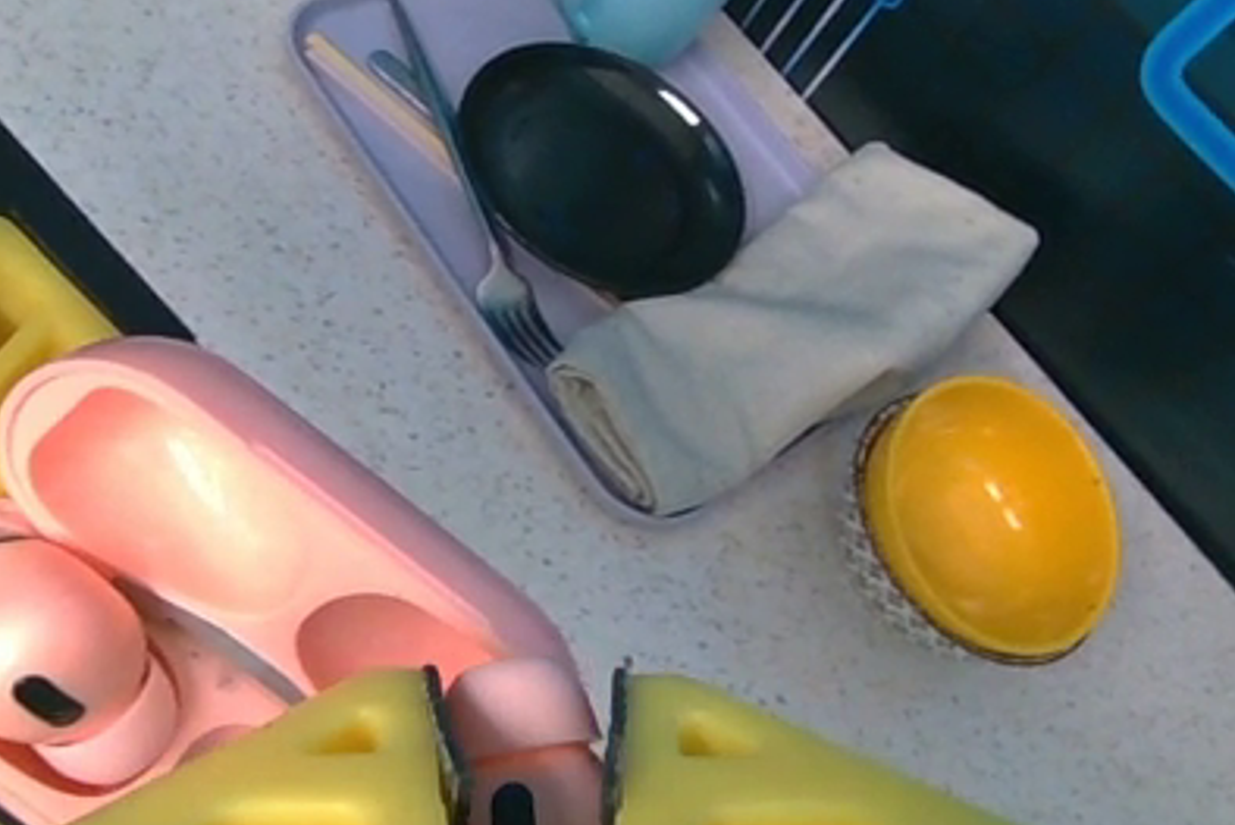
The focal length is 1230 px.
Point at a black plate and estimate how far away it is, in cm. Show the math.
Location: (600, 167)
Opposite edges: (473, 76), (729, 262)
Apparent size = sqrt((729 - 473)^2 + (262 - 76)^2) = 316 px
Actual size ≈ 15.0 cm
Depth = focal length * actual size / apparent size = 1230 * 15.0 / 316 = 58.4 cm
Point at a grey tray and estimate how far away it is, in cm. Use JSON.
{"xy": [434, 29], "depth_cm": 62.3}
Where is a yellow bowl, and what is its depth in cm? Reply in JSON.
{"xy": [995, 512], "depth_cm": 52.3}
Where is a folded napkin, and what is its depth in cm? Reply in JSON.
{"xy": [800, 312], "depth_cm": 55.3}
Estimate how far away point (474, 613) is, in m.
0.10
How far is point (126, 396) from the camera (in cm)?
10.3
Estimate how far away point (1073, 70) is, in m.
0.58
